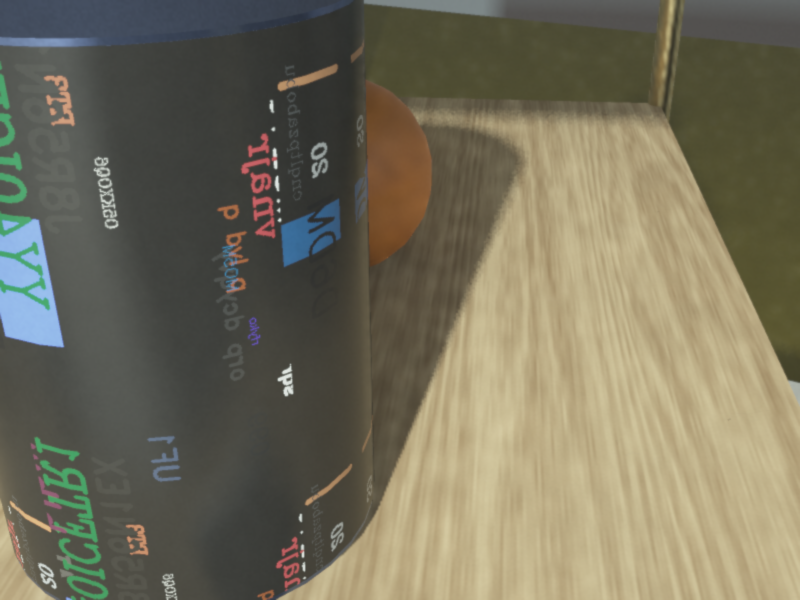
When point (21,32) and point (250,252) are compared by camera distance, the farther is point (250,252).
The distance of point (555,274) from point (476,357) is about 5.6 centimetres.
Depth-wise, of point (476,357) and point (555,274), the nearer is point (476,357).
